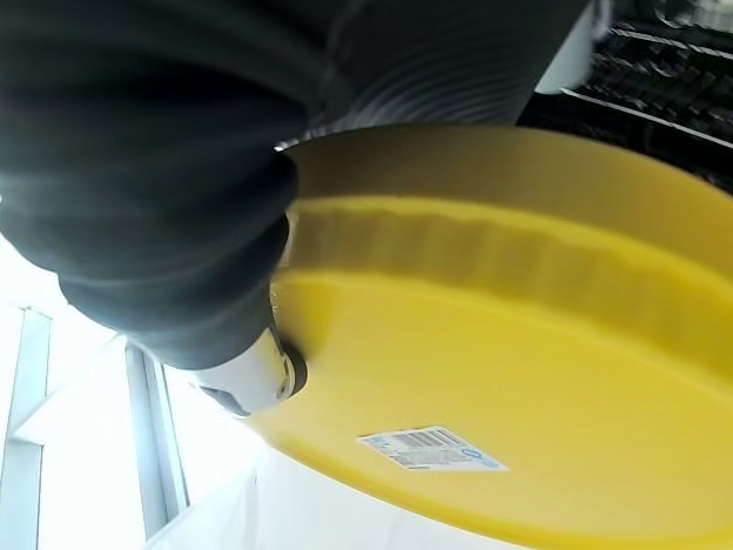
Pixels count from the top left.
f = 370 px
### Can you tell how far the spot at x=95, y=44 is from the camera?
Close to 38 mm.

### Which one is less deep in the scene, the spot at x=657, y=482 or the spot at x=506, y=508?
Going with the spot at x=657, y=482.

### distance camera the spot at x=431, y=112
It's 149 mm away.

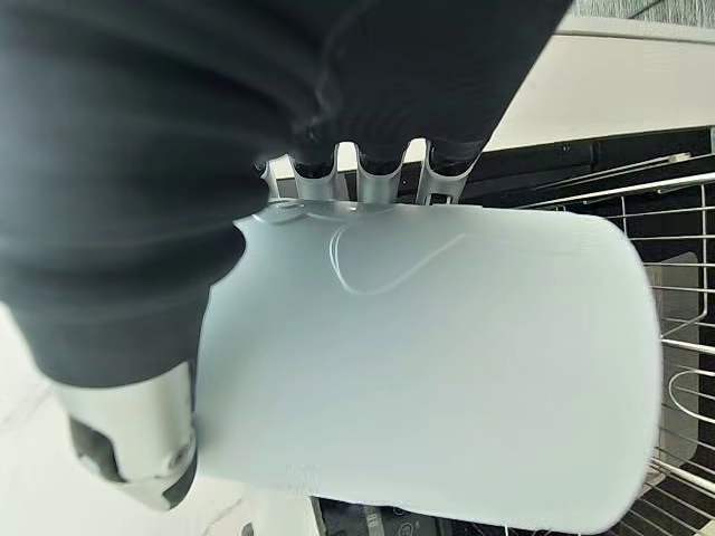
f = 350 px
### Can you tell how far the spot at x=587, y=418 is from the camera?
Close to 90 mm.

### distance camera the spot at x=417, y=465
It's 98 mm away.

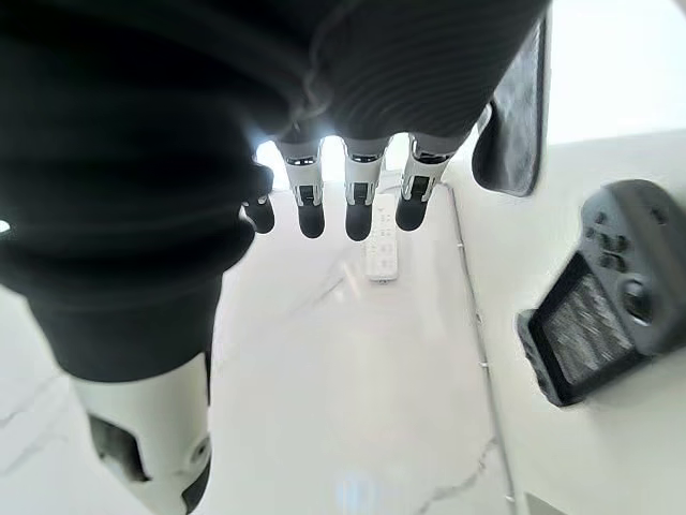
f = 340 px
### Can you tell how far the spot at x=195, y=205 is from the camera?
Close to 55 mm.

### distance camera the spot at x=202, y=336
It's 69 mm away.

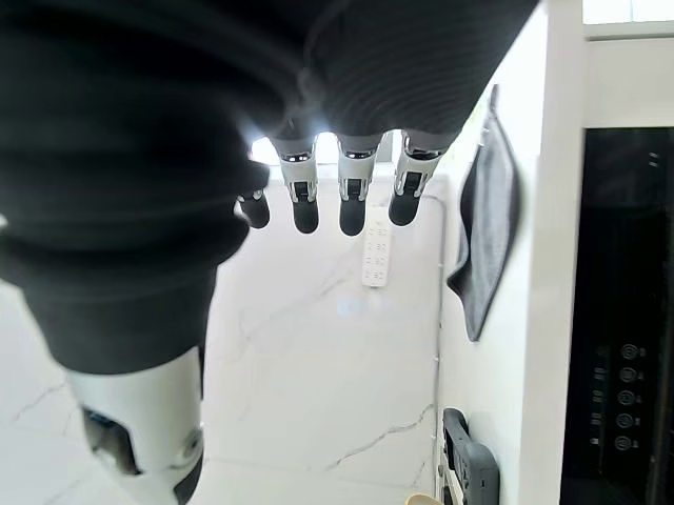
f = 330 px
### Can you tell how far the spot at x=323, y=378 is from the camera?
Close to 953 mm.

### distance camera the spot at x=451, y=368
It's 789 mm away.

